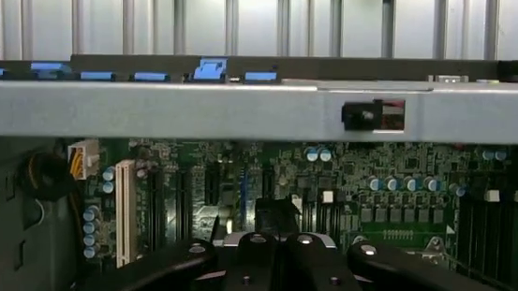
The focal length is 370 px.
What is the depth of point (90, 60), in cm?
26.8
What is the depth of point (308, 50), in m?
0.281
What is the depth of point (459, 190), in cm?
25.9
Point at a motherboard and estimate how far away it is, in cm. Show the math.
Location: (155, 193)
Opposite edges: (84, 205), (501, 190)
Span in pixels = √((501 − 84)² + (205 − 190)²) = 417 px
Physical span ≈ 29.8 cm
Distance from the camera = focal length × physical span ÷ span in pixels = 370 × 29.8 ÷ 417 = 26.4 cm
